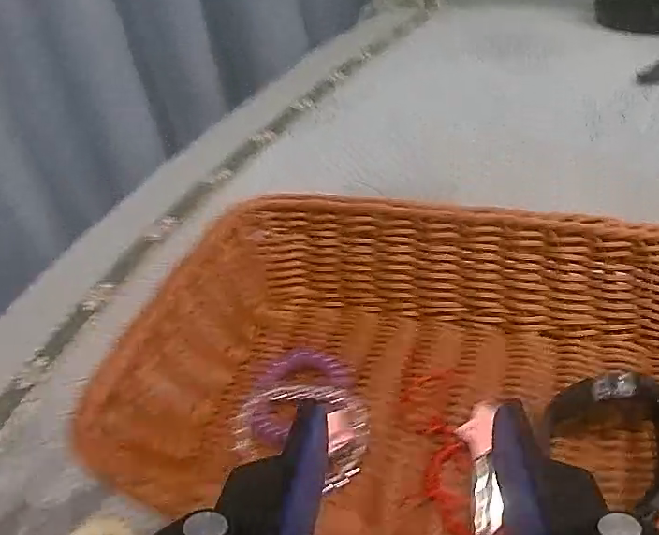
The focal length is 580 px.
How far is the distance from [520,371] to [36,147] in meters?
0.563

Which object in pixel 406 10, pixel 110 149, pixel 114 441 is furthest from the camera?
pixel 406 10

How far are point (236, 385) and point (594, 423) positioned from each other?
0.603ft

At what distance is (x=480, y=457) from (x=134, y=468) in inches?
5.52

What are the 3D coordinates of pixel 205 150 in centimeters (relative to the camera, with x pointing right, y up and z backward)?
(-13.5, 12.6, -60.5)

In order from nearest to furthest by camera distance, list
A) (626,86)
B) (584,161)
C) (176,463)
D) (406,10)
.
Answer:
(176,463) < (584,161) < (626,86) < (406,10)

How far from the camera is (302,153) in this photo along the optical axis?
0.539m

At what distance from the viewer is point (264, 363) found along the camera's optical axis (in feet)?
1.028

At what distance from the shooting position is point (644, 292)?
0.256m

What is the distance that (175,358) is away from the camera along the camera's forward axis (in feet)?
0.939

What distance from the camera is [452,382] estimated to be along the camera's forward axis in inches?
10.60

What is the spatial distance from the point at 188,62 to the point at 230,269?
1.650 ft

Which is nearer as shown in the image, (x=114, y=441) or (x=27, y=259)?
(x=114, y=441)

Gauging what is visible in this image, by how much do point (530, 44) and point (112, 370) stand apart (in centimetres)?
66.4

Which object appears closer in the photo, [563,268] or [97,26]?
[563,268]

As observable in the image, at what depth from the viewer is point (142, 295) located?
1.362 ft

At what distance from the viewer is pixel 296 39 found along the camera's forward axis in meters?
0.878

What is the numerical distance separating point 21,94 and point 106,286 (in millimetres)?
289

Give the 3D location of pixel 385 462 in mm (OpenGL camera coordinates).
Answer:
(23, -86, -244)

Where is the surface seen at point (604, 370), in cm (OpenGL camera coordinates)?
(13.1, -5.0, -25.2)

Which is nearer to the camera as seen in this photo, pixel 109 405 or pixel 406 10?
pixel 109 405

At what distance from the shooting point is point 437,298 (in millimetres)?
308

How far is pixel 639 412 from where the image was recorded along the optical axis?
196 mm
